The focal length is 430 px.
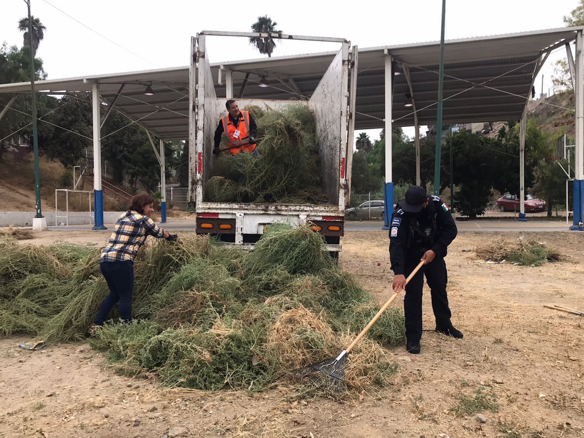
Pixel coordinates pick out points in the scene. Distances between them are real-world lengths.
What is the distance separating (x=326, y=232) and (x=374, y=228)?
431 inches

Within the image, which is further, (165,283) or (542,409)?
(165,283)

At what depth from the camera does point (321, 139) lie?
7.14m

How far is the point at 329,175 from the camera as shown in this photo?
6634 millimetres

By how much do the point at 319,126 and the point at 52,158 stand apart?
3100 cm

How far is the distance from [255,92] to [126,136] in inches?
885

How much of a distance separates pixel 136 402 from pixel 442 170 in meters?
26.6

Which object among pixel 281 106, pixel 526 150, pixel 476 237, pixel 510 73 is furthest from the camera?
pixel 526 150

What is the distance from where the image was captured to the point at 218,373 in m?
3.06

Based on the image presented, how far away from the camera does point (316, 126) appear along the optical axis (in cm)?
750

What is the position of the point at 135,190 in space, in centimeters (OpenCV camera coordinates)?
(-1394, -250, 3857)

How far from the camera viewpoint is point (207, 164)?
6.53 meters

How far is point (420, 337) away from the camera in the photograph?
3.78 meters

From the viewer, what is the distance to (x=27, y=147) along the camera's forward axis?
33.2m

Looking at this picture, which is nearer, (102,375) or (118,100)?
(102,375)

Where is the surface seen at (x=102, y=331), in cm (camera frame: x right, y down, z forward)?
(-171, 102, 388)

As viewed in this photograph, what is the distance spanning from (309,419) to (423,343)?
1.78 metres

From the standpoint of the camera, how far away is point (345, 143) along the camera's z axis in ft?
19.9

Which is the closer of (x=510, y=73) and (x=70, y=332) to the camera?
(x=70, y=332)

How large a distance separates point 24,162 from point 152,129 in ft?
53.8

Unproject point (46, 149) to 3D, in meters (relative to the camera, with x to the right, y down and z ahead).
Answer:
(-17.86, -5.08, 31.56)

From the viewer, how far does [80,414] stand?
265 cm

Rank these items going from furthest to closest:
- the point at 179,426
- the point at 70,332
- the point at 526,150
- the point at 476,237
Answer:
the point at 526,150, the point at 476,237, the point at 70,332, the point at 179,426
